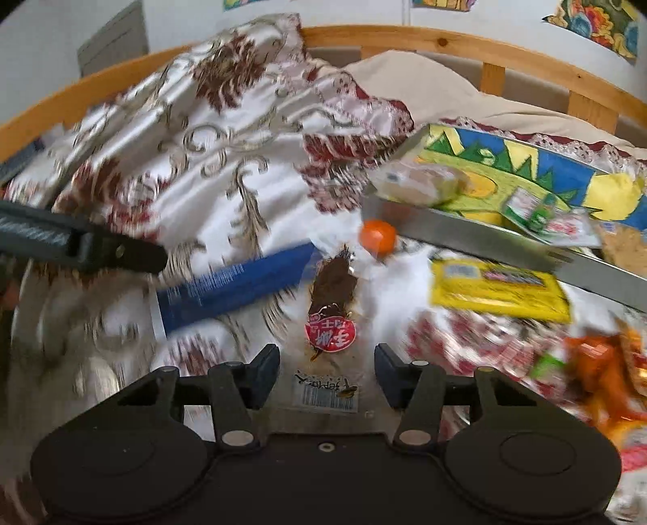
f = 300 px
- If the dark blue packet located at (239, 287) is pushed straight away from the orange ball, which way does the dark blue packet located at (239, 287) slide in the image, left or right?
= left
- To shrink the gap between the yellow packet located at (497, 288) and the orange ball, which way in the picture should the yellow packet located at (497, 288) be slid, right or left?
= left
- Would the grey tray located at (485, 238) appear on the right or left if this photo were shown mirrored?
= left
- To tow the grey tray located at (485, 238) further from the centre of the photo, which side of it should the rope be tied to, right or left?
= right
